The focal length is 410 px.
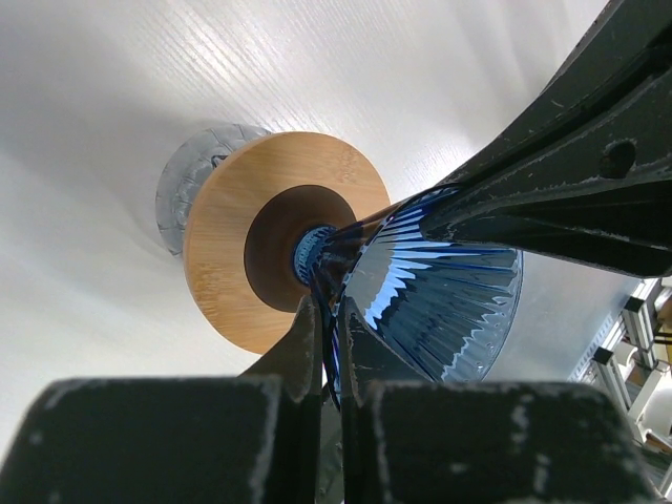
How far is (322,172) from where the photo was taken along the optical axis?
0.218 m

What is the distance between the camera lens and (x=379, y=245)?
0.185m

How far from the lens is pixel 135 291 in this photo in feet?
0.899

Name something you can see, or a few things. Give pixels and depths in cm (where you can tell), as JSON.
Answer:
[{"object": "dripper", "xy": [441, 305], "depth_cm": 19.1}, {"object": "wooden ring", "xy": [226, 264]}]

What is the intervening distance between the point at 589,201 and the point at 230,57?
23.4cm

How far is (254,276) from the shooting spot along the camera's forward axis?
209 millimetres

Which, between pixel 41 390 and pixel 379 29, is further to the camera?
pixel 379 29

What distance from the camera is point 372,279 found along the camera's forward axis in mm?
193

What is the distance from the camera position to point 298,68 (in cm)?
29.5

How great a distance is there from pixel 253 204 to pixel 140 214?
0.350ft

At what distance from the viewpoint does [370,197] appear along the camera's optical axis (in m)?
0.239

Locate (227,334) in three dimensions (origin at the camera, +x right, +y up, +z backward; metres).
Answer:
(-0.058, -0.041, -0.211)

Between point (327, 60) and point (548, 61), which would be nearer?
point (327, 60)

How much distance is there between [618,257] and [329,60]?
0.810 ft

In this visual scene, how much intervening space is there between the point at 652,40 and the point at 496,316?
0.117 meters

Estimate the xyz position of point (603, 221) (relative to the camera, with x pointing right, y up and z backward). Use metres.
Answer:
(0.084, 0.011, -0.129)

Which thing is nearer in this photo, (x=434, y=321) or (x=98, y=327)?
(x=434, y=321)

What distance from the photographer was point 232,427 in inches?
1.27
